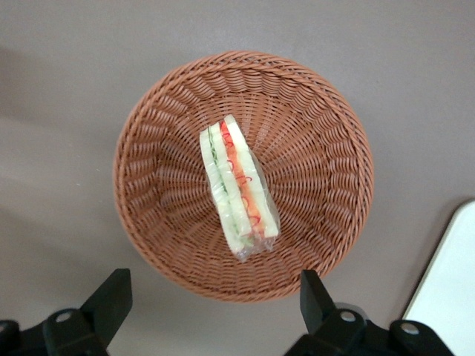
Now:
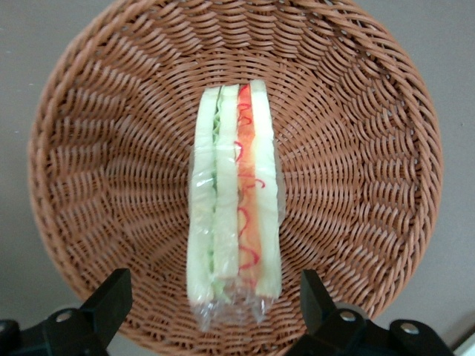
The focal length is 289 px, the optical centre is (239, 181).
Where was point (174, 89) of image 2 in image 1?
[181, 138]
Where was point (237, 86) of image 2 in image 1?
[217, 124]
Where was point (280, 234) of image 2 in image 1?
[285, 202]
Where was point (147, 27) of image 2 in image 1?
[153, 113]
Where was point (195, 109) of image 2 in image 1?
[199, 144]
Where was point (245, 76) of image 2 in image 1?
[221, 112]
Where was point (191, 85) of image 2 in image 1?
[191, 131]
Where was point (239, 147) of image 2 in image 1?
[231, 163]
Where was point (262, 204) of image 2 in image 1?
[253, 190]
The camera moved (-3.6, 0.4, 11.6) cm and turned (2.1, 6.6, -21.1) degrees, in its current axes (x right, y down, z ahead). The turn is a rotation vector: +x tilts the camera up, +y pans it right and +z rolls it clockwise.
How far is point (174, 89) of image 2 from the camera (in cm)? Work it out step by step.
In image 1: (181, 138)
Lens distortion: small
Corrected for the turn = (181, 138) rotated by (-2.1, -6.6, 21.1) degrees = (165, 123)
Shift in y = 123 − 89 = 34 px
Pixels from centre = 123 − 181 = -58 px
Depth = (focal length × move down − pixels from centre × move ahead) / shift = (289 × 0.4 − (-58) × 11.6) / 34 = (115.6 − (-672.8)) / 34 = 788.4 / 34 = 23.2 cm
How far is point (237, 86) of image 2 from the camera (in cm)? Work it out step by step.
In image 1: (217, 124)
Lens distortion: small
Corrected for the turn = (217, 124) rotated by (-2.1, -6.6, 21.1) degrees = (204, 124)
Shift in y = 124 − 86 = 38 px
Pixels from centre = 124 − 181 = -57 px
Depth = (focal length × move down − pixels from centre × move ahead) / shift = (289 × 0.4 − (-57) × 11.6) / 38 = (115.6 − (-661.2)) / 38 = 776.8 / 38 = 20.4 cm
